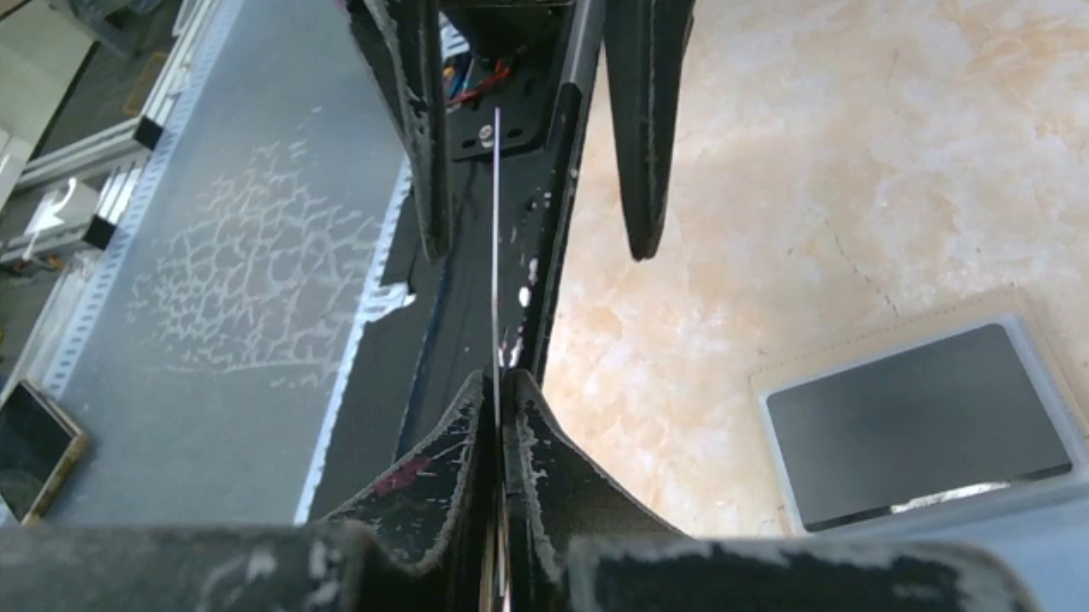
Q1. Which is closer to where the photo was taken from, the thin card at pixel (x=496, y=246) or the dark grey card at pixel (x=919, y=425)?
A1. the dark grey card

Q2. How much is the width of the dark grey card at pixel (x=919, y=425)? Report lengths in cm. No need to be exact.
A2. 5 centimetres

